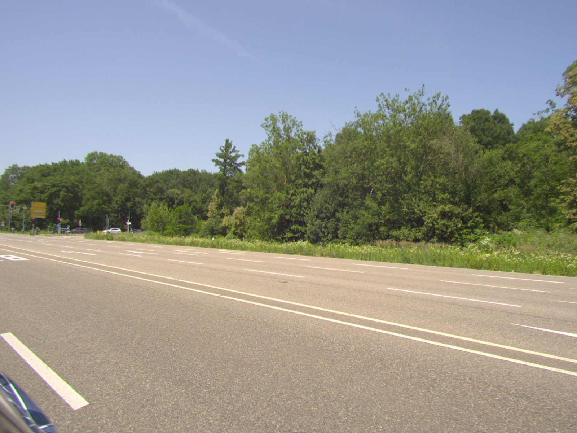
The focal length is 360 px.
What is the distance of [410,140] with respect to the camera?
33.9m

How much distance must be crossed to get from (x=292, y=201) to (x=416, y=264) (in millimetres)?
22546

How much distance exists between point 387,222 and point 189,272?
984 inches

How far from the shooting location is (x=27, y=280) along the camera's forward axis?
1016 cm

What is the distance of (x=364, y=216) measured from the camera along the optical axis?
111ft

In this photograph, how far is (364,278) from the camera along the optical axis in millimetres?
12505

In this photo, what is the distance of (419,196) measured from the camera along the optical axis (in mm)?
32006

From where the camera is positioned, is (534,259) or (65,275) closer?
(65,275)

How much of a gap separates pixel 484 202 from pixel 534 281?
1858 cm

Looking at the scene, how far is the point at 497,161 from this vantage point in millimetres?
28589

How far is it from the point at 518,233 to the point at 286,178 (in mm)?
25266

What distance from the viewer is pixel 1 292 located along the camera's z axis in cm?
828

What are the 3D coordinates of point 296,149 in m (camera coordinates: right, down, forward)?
(1.02, -7.57, 41.70)

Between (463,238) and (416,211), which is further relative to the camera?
(416,211)

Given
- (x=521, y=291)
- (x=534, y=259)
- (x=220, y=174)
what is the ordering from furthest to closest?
(x=220, y=174) > (x=534, y=259) > (x=521, y=291)

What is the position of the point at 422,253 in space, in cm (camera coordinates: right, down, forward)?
(769, 206, 2035)

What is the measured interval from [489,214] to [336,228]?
47.5ft

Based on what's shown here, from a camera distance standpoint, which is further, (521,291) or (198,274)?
(198,274)

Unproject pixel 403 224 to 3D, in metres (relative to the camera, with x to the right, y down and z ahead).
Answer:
(10.88, 0.76, 33.54)

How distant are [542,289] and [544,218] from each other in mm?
25021

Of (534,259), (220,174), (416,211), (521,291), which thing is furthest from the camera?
(220,174)

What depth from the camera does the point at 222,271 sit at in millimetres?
12934

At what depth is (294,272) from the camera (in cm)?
1354
